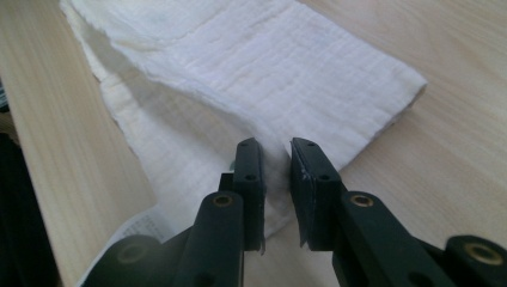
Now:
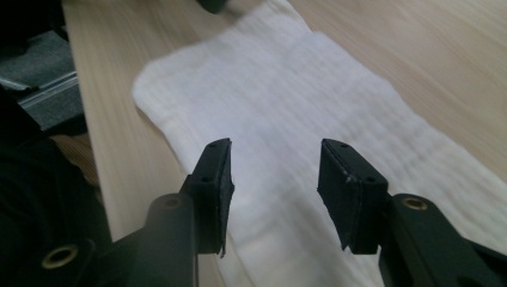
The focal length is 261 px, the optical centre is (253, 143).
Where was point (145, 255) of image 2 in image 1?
on the gripper
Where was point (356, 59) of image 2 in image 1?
out of view
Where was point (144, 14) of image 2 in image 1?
out of view
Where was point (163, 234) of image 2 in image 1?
on the gripper
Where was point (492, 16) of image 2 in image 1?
out of view
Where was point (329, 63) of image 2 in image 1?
out of view
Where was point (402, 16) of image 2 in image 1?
out of view
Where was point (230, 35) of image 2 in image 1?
out of view
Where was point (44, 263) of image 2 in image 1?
on the gripper
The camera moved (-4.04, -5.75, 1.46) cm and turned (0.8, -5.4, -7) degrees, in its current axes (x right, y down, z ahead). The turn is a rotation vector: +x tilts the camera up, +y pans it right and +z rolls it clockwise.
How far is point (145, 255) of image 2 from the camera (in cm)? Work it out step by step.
Match in image 1: it moves with the camera, so can't triangulate
Depth ≈ 5.2 cm
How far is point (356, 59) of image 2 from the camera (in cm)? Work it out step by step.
Match in image 1: out of view, so can't triangulate
Depth ≈ 19.1 cm
